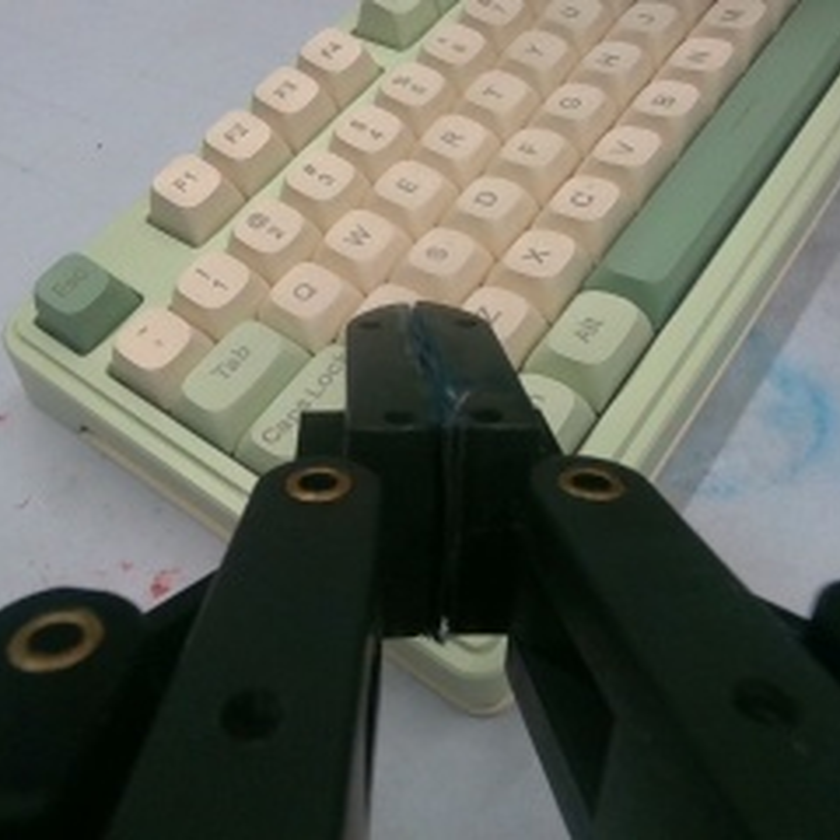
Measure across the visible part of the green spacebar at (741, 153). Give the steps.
Physical span ≈ 1.8 cm
Opposite edges: (703, 126), (765, 171)
Apparent span = √((765 - 703)² + (171 - 126)²) = 77 px
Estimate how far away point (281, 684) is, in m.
0.053
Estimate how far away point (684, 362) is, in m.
0.151
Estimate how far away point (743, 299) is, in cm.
15.7
